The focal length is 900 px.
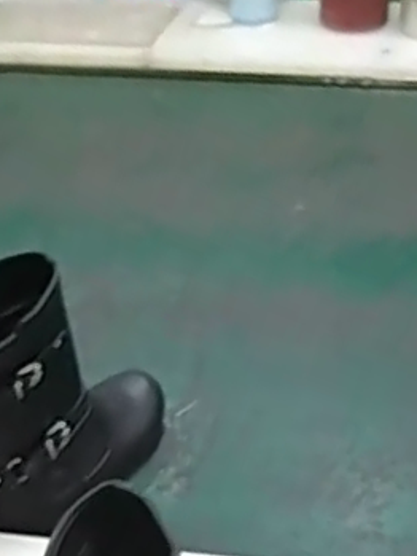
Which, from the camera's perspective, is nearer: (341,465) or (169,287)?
(341,465)

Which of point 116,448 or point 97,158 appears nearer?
point 116,448

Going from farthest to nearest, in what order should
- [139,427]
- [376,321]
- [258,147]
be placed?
[258,147] → [376,321] → [139,427]

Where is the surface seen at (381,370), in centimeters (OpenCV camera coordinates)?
(14.9, 8.0, 76.4)

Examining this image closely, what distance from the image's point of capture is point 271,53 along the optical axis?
51.79 inches

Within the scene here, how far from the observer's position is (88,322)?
32.55 inches

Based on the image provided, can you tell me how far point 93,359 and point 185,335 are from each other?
3.51 inches

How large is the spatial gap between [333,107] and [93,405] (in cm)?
68.0

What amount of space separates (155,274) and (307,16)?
2.128 feet

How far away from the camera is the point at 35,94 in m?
1.342

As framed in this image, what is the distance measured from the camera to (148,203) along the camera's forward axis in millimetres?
1040

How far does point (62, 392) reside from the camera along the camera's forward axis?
0.615 m

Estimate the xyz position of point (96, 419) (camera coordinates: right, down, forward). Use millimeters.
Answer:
(-81, 102, 652)

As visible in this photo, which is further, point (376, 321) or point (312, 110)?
point (312, 110)

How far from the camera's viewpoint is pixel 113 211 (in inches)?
40.53

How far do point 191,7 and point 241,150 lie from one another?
0.425 metres

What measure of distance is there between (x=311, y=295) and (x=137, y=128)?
46.1 cm

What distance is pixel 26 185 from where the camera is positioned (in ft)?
3.629

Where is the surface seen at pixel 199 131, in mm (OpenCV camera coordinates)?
(-10, -189, 1194)

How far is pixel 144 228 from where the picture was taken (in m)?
0.987

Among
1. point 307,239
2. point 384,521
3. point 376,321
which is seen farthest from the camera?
point 307,239

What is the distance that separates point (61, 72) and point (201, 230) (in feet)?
1.627

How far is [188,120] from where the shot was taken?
1.224m
